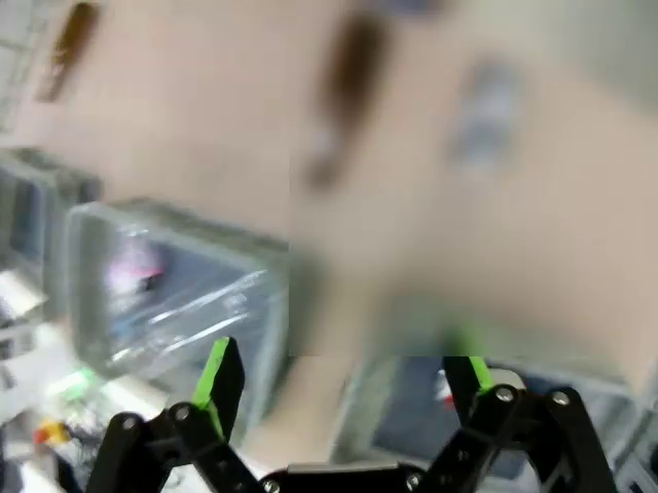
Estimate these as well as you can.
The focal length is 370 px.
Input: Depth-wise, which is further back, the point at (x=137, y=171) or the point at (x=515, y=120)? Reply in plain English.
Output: That would be the point at (x=137, y=171).
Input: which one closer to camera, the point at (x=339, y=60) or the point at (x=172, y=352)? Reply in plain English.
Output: The point at (x=339, y=60).
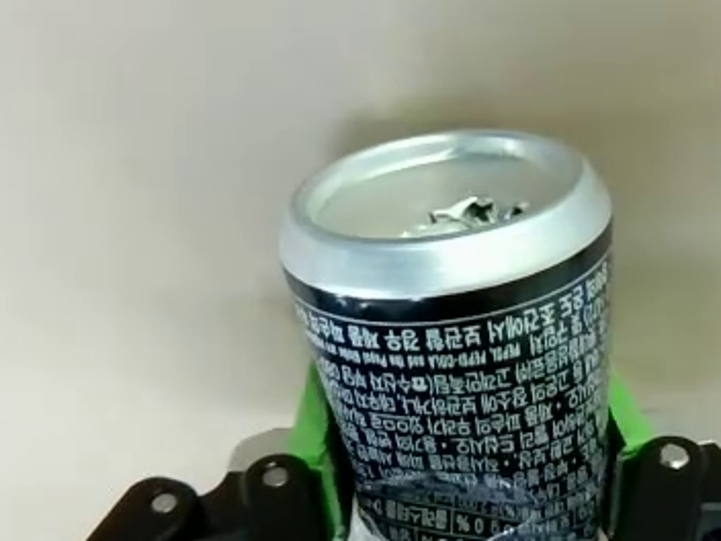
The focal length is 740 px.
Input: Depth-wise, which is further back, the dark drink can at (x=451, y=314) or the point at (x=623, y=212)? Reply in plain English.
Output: That would be the point at (x=623, y=212).
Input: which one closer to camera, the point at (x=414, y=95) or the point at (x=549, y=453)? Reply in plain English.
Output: The point at (x=549, y=453).
